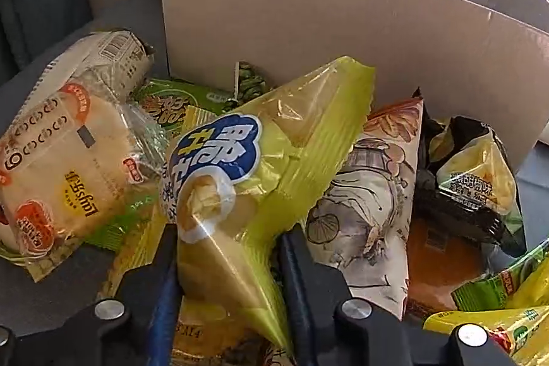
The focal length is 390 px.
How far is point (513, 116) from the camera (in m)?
0.200
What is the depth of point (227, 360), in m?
0.153
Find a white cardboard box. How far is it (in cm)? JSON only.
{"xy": [363, 28], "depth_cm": 22.0}
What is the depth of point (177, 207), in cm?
10.2
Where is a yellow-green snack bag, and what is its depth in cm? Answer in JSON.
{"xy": [268, 167], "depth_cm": 10.6}
